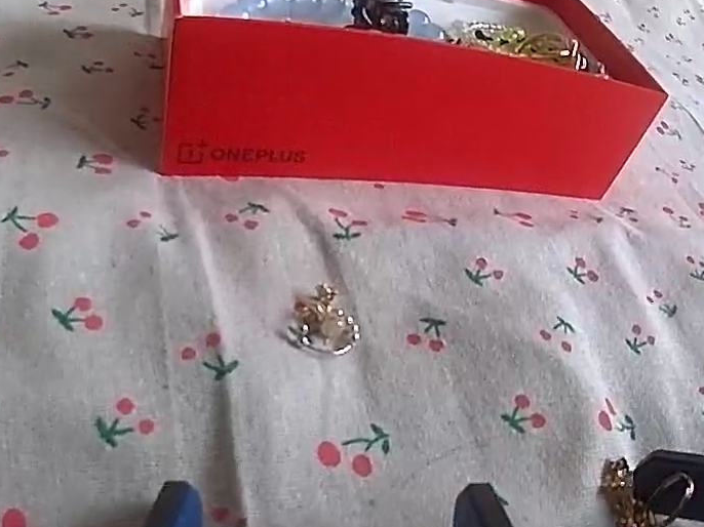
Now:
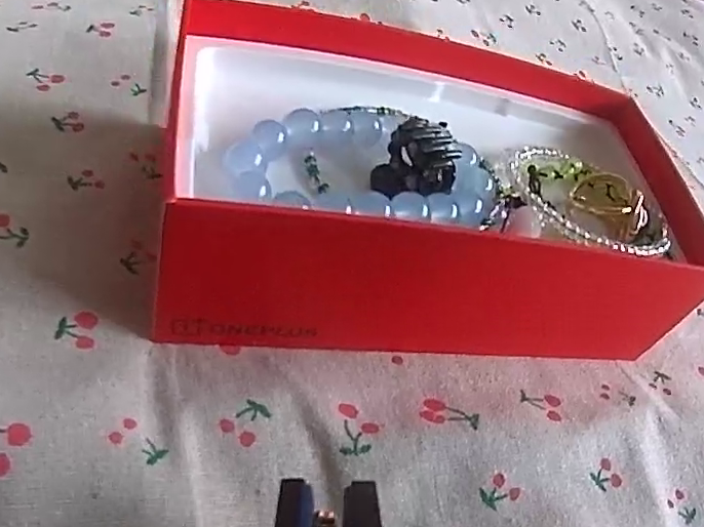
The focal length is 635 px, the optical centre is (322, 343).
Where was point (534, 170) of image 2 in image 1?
[481, 35]
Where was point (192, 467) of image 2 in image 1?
[201, 245]
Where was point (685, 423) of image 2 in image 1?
[653, 240]
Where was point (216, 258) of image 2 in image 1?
[215, 72]
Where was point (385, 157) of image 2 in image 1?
[349, 20]
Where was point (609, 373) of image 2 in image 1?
[576, 205]
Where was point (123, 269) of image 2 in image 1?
[134, 125]
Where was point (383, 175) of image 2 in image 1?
hidden
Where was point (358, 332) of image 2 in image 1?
[341, 151]
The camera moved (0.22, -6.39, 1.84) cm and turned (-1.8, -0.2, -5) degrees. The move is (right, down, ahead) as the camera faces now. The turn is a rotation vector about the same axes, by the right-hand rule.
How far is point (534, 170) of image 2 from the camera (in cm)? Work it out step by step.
Same point in image 1: (481, 35)
Lens distortion: too large to triangulate
Depth ≈ 19.9 cm
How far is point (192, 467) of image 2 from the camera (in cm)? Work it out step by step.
Same point in image 1: (201, 245)
Lens distortion: small
With the camera's turn undone = (201, 245) rotated by (1.8, 0.2, 5) degrees = (213, 214)
Parallax in y = 214 - 467 = -253 px
Pixels from centre = 214 - 343 = -129 px
Depth = (focal length · move down - pixels from centre · move ahead) / parallax = (635 · (-6.39) - (-129) · 1.84) / (-253) = (-4057.65 - (-237.36)) / (-253) = -3820.29 / (-253) = 15.1 cm
